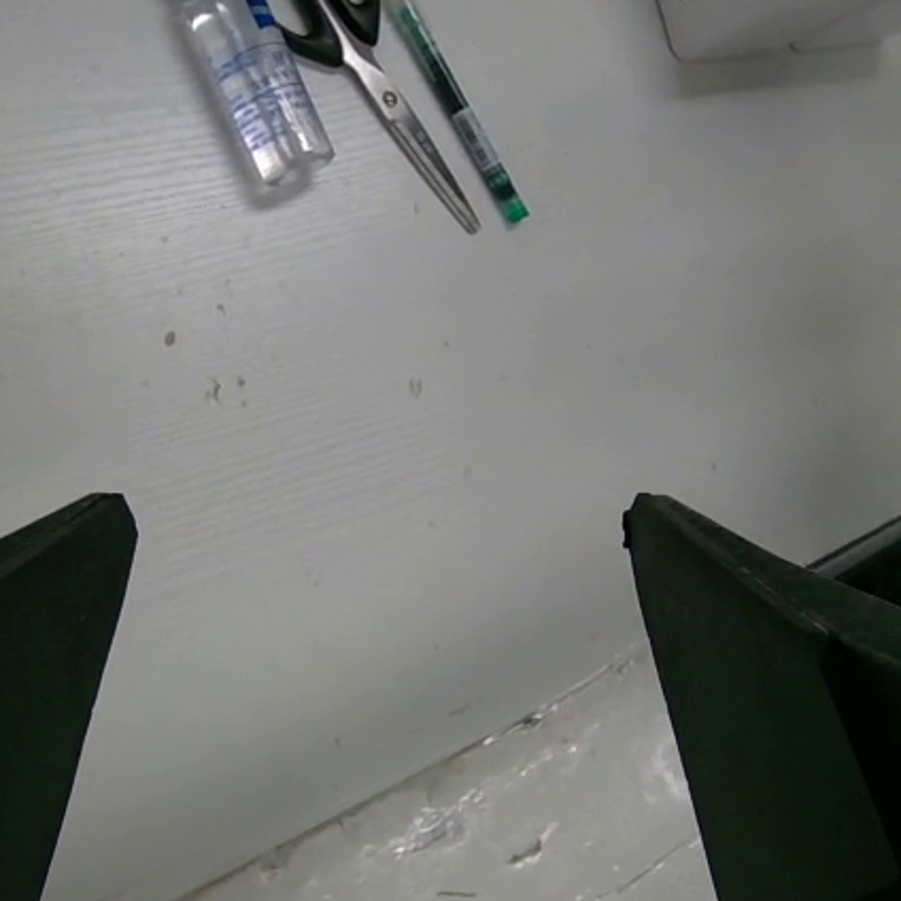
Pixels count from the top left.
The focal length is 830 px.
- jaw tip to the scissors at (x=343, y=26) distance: 29.6 cm
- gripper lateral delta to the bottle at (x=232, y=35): Left by 6.4 cm
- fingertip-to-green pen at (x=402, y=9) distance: 31.3 cm
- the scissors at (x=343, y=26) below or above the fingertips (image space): Above
